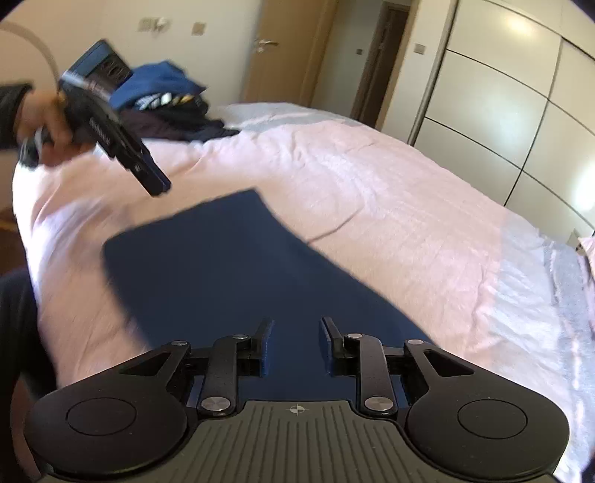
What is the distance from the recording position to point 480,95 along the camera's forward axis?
1300mm

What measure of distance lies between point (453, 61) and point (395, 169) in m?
1.304

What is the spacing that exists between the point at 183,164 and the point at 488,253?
0.766 metres

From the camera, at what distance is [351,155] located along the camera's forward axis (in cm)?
85.3

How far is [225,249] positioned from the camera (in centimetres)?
35.1

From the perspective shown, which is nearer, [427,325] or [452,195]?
[427,325]

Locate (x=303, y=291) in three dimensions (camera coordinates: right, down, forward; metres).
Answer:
(0.003, 0.040, 0.330)

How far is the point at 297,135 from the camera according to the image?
852 millimetres

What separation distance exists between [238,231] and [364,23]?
3.000 meters

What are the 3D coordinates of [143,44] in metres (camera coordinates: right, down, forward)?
(-0.929, -1.260, 1.076)

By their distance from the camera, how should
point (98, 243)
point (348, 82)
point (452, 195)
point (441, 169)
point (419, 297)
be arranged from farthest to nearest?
point (348, 82) → point (441, 169) → point (452, 195) → point (419, 297) → point (98, 243)

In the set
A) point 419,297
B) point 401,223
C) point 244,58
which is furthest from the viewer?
point 244,58

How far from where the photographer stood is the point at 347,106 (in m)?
2.639

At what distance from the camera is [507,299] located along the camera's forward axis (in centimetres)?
46.5

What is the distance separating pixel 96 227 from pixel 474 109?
2.014 meters

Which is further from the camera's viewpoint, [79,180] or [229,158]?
[229,158]

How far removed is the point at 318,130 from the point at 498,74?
4.645 feet

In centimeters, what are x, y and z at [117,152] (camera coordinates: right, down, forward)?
(-19.5, -11.3, 23.4)

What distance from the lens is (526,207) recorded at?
4.457 ft

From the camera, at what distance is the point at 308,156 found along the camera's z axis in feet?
2.458

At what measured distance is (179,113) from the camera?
1.992 ft

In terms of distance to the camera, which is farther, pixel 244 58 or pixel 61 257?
pixel 244 58

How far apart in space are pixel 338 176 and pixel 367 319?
1.570 ft
